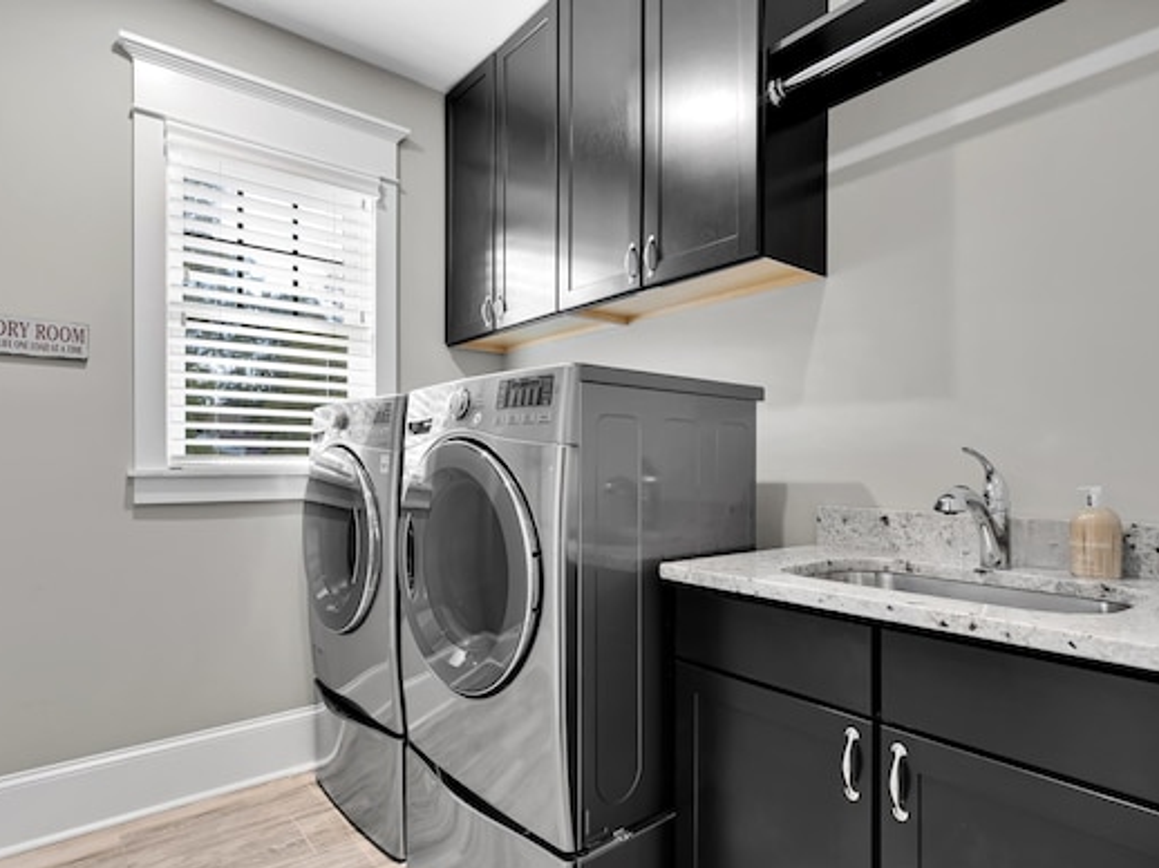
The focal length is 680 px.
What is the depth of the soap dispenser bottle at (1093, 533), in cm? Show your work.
Opposite edges: (1096, 486), (1096, 580)
Physical span ≈ 19.2 cm
Span in pixels = 580 - 486 = 94 px
Depth = focal length · physical span / span in pixels = 680 · 19.2 / 94 = 138.9 cm
